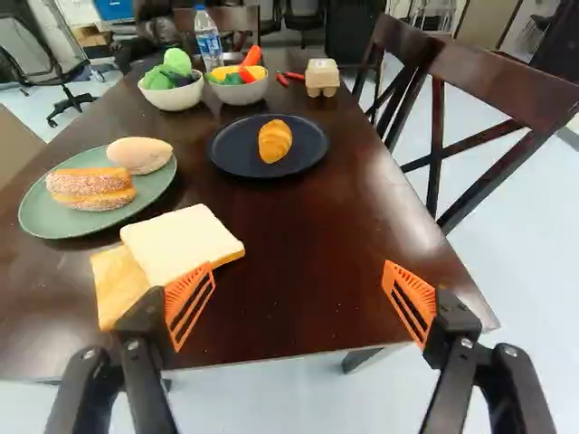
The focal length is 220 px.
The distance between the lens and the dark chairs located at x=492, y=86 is 15.7 in.
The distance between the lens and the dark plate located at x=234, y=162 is 16.9 in.
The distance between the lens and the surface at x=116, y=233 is 12.8 in.
